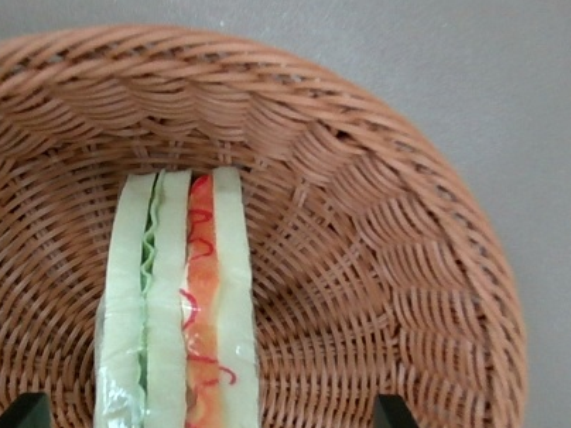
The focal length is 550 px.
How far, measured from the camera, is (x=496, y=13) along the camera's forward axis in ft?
0.79

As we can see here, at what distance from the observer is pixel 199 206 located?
0.21 meters

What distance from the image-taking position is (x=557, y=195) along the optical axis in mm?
262

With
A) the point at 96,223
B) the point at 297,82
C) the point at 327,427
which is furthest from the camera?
the point at 327,427

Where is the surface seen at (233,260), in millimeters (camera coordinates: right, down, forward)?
(-19, 17, 195)

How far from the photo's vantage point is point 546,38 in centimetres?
24.5

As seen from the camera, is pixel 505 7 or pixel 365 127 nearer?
pixel 365 127

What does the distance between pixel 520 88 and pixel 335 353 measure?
145mm

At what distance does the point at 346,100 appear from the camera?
18.7 cm

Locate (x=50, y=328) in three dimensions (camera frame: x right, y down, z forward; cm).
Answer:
(-10.4, 5.1, 23.6)

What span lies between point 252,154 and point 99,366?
0.342 ft

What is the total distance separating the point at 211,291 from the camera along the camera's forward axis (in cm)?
18.6

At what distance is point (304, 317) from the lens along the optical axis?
25.0 cm

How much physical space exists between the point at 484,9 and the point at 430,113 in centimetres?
4.8

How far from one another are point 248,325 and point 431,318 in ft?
0.30

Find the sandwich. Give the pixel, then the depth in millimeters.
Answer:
[177,376], 168 millimeters

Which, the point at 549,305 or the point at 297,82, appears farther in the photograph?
the point at 549,305

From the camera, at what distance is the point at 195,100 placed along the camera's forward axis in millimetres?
201
